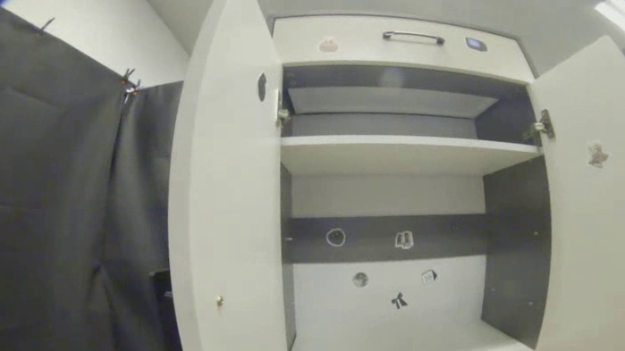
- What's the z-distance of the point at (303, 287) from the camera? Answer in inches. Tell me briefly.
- 13.2in.
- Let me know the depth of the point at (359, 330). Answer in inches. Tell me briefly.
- I'd estimate 12.2in.
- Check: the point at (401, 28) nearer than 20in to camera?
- Yes.
